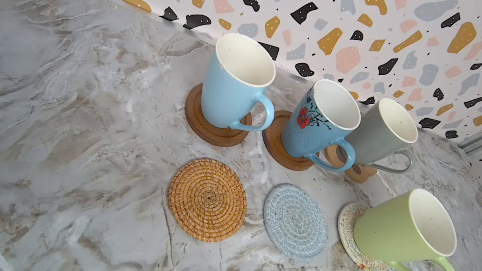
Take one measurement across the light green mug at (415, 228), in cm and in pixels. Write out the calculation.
Physical size ≈ 11.3 cm
Edges: (396, 269), (432, 195)
Apparent size = sqrt((432 - 396)^2 + (269 - 195)^2) = 82 px
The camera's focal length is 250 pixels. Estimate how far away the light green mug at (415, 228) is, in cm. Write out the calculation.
Distance = focal length * physical size / apparent size = 250 * 11.3 / 82 = 34.5 cm
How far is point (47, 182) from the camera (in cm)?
27.0
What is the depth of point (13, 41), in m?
0.323
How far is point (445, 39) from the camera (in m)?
0.492
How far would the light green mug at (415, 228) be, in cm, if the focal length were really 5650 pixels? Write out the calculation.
Distance = focal length * physical size / apparent size = 5650 * 11.3 / 82 = 778.6 cm
